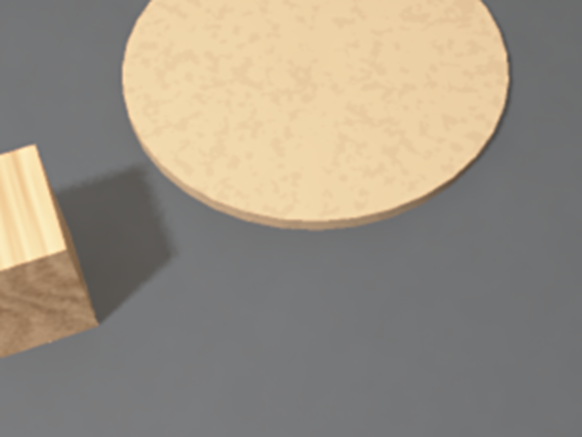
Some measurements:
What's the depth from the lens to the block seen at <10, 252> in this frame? 0.163 metres
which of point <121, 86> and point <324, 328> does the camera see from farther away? point <121, 86>
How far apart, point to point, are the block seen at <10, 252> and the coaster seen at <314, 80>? 0.100 metres
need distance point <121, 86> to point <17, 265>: 0.085 metres
